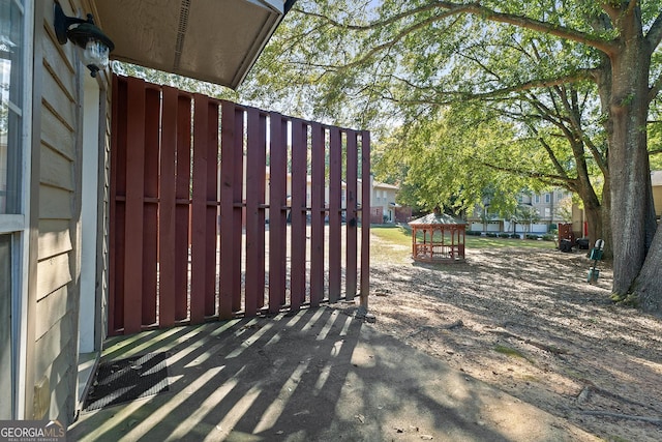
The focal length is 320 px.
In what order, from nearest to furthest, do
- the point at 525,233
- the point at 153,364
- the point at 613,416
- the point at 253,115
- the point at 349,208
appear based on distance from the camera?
1. the point at 613,416
2. the point at 153,364
3. the point at 253,115
4. the point at 349,208
5. the point at 525,233

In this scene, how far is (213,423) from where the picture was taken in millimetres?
1902

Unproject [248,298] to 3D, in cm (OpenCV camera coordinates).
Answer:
(-95, 90, 371)

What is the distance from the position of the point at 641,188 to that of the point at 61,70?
25.9 ft

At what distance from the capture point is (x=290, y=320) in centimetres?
377

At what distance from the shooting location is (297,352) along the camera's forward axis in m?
2.93

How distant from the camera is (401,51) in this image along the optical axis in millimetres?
6859

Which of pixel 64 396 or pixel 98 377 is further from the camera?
pixel 98 377

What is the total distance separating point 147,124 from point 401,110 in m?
6.19

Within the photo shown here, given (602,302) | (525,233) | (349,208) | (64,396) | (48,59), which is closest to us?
(48,59)

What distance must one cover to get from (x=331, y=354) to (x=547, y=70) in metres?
6.97

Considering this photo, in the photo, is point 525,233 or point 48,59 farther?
point 525,233

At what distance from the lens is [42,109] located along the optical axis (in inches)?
52.3

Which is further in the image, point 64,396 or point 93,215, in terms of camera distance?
point 93,215

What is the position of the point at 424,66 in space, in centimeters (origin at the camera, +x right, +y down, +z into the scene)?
(193, -317, 657)

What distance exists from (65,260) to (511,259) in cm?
1267

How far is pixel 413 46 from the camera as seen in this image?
650cm

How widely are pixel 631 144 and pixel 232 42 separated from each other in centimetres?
675

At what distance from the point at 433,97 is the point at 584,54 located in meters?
2.92

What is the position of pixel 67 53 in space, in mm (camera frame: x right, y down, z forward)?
(-1402, -892, 1700)

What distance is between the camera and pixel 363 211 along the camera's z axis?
464cm

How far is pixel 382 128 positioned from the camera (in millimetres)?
8492

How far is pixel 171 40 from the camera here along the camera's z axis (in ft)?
9.64
